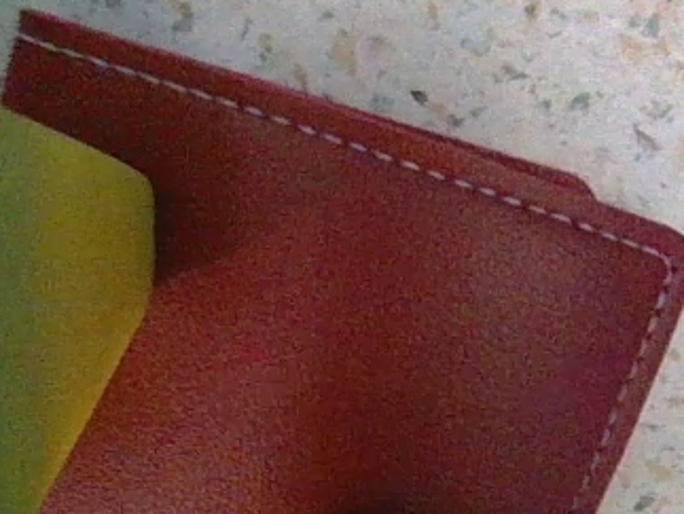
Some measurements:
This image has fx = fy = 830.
**Question:** Camera-to-card holder seen at 386,341 range? Reply in plain English.
**Answer:** Roughly 96 millimeters from the viewpoint.

**Question:** How far off is the surface at 60,411 from whoever took this picture? Reply in plain English.
**Answer:** The depth is 68 millimeters.

**Question:** In this image, is the surface at 246,62 over 50 millimeters away from the camera? Return a boolean.
**Answer:** True

**Question:** Based on this photo, what's the distance between the card holder seen at 386,341 and the surface at 60,411? Reply in plain English.
**Answer:** Roughly 40 millimeters in a straight line.

**Question:** Who's farther from the camera here, the surface at 526,79 or the surface at 49,182? Reply in plain English.
**Answer:** The surface at 526,79, by depth.

**Question:** how far the surface at 49,182 from the surface at 572,502
Reply in plain English.
**Answer:** Approximately 71 millimeters.

**Question:** what is distance of the surface at 361,94 to the camera
Reply in plain English.
**Answer:** Depth: 101 millimeters.

